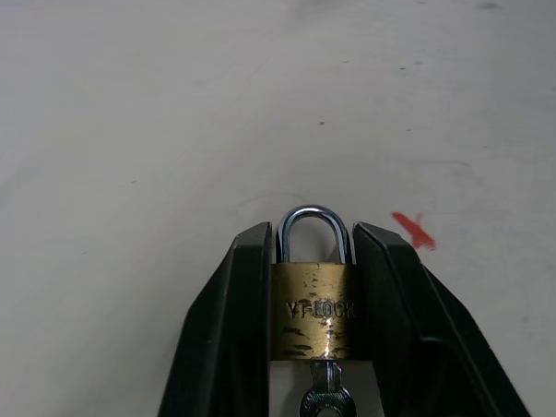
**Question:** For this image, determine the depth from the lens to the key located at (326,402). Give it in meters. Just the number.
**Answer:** 0.078

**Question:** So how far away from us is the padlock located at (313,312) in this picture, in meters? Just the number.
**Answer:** 0.085

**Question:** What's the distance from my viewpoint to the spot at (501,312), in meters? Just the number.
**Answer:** 0.099

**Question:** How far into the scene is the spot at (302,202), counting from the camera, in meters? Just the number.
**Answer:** 0.112

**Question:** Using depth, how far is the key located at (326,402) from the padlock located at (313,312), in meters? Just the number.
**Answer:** 0.020

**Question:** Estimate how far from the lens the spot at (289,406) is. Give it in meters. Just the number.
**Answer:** 0.088

